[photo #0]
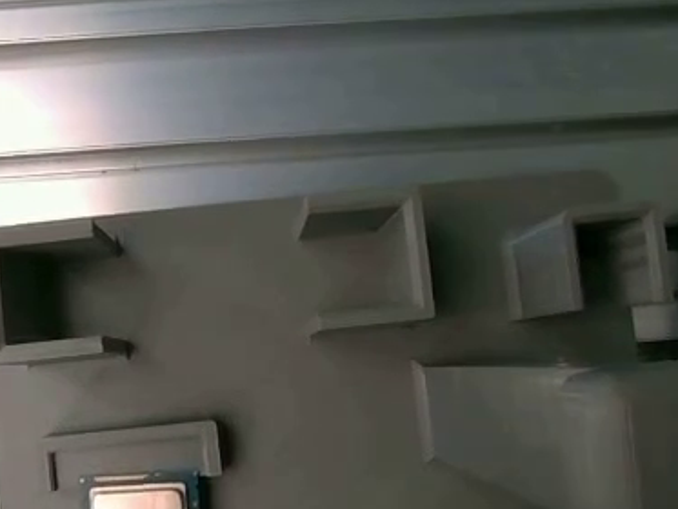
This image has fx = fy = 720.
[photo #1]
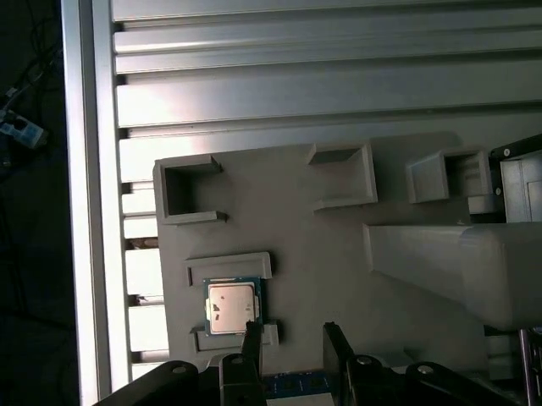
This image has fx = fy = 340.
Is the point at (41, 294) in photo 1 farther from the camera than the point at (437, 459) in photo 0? Yes
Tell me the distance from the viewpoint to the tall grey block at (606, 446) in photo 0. 0.11 meters
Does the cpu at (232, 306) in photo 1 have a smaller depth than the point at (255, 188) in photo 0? Yes
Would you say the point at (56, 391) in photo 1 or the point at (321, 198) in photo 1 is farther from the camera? The point at (56, 391) in photo 1
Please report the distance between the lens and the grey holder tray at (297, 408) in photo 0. 0.24 meters
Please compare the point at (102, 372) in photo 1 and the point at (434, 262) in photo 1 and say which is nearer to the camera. The point at (434, 262) in photo 1
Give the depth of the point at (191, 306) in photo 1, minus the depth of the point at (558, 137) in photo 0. -0.04 meters
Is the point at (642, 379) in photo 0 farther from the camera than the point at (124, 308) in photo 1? No
